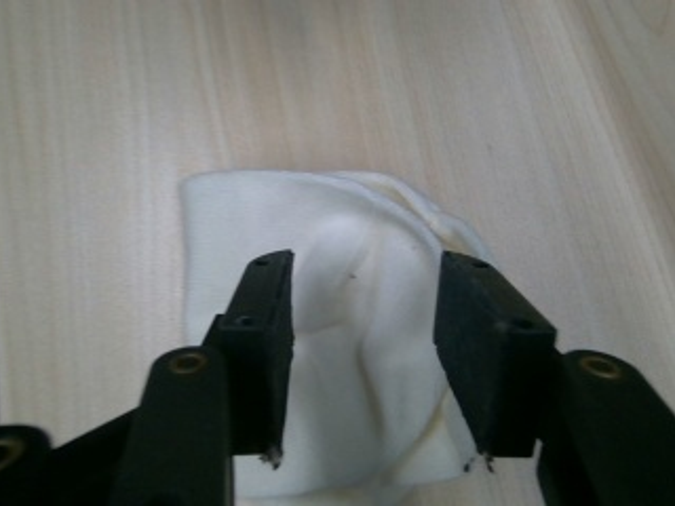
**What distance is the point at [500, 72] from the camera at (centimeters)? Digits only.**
15.7

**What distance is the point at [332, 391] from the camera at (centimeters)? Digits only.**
11.8

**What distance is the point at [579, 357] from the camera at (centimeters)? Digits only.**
6.9

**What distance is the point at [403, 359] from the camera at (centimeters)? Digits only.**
12.0

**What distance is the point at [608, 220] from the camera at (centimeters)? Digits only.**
14.6

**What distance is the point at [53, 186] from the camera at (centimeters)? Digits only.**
15.4

